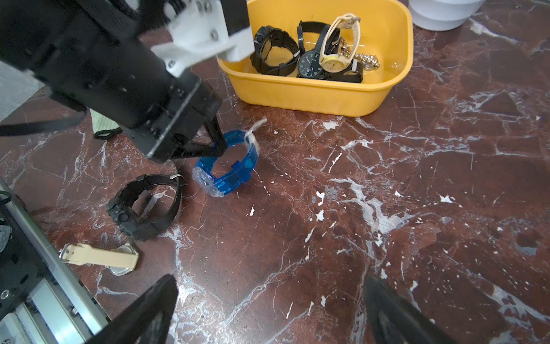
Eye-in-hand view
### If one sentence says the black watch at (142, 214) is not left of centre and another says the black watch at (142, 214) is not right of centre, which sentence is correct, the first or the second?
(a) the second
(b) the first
(a)

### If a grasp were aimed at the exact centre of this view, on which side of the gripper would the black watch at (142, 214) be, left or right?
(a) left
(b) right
(a)

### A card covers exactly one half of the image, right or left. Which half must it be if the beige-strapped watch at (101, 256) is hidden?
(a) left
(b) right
(a)

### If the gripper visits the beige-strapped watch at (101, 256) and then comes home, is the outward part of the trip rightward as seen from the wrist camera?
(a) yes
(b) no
(b)

